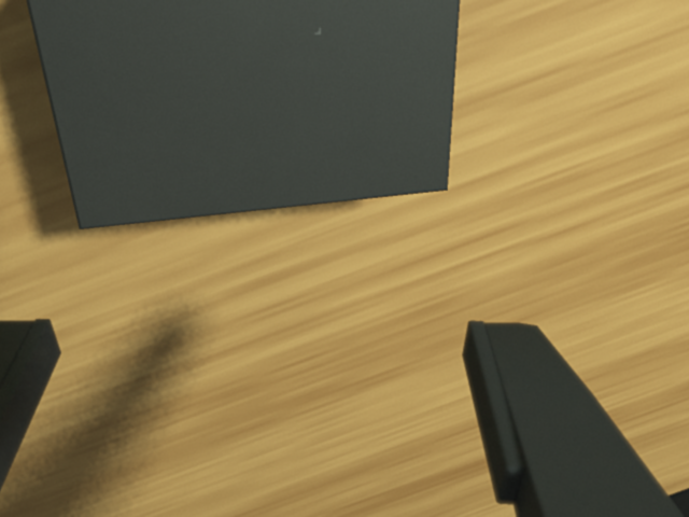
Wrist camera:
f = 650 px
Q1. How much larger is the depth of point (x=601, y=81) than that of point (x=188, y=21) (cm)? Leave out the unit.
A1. 7.1

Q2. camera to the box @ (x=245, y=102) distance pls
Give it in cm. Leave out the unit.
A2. 15.1

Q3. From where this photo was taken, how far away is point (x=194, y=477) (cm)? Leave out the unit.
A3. 25.4

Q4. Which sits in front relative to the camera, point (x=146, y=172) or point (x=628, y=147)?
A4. point (x=146, y=172)

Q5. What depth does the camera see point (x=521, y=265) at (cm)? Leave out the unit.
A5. 23.9

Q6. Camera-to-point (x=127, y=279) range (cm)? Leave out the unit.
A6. 20.8

